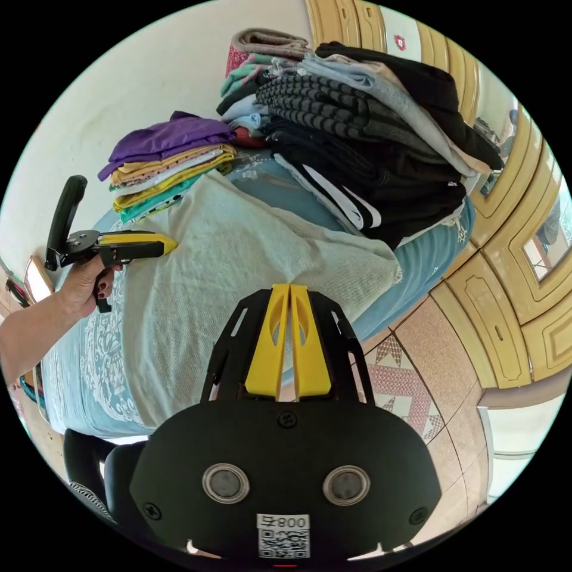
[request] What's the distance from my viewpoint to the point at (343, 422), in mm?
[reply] 42 mm
